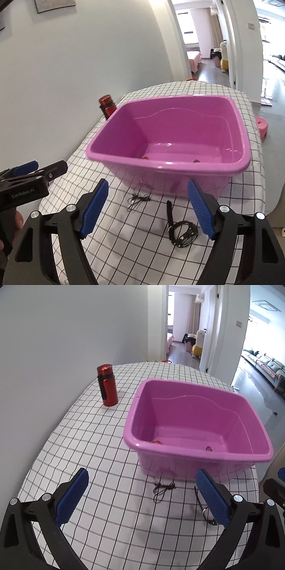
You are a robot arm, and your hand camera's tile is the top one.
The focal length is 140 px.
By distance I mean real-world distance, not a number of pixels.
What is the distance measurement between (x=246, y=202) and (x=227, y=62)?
372.5cm

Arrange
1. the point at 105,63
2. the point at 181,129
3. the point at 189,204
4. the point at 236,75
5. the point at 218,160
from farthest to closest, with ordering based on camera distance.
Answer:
the point at 236,75 → the point at 105,63 → the point at 181,129 → the point at 218,160 → the point at 189,204

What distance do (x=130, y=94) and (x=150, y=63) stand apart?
614 mm

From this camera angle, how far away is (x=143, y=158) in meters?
0.493

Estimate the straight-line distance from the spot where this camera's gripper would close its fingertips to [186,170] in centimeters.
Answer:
9.2

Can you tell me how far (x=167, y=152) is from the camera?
0.476 m

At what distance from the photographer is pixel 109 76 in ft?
2.853

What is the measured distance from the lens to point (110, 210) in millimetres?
378

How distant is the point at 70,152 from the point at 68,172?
148mm

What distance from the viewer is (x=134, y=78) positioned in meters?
1.134

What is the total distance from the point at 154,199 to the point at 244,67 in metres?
2.085

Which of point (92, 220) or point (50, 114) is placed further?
point (50, 114)

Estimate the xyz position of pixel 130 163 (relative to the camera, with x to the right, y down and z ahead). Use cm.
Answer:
(-2.2, 3.7, 24.1)

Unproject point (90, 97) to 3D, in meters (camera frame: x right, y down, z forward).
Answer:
(-0.324, -0.283, 0.767)

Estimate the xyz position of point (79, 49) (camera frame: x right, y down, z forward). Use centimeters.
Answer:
(-38.3, -56.5, 60.5)

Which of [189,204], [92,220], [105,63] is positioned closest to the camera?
[92,220]

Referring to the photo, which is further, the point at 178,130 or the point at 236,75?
the point at 236,75

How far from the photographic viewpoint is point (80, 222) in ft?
0.212

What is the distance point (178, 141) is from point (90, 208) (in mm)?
438

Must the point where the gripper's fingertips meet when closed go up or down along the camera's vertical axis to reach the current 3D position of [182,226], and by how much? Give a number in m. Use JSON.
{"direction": "down", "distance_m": 0.168}

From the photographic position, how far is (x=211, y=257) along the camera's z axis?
0.039 m

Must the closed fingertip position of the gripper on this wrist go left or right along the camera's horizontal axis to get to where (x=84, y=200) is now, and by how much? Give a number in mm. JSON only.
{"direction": "left", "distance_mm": 47}

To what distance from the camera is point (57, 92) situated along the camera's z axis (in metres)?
0.565

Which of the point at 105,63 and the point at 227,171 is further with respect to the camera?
the point at 105,63

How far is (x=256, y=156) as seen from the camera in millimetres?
334

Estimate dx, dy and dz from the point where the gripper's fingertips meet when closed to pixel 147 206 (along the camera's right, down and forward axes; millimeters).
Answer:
(8, 139, 230)

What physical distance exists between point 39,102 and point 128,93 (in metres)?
0.716
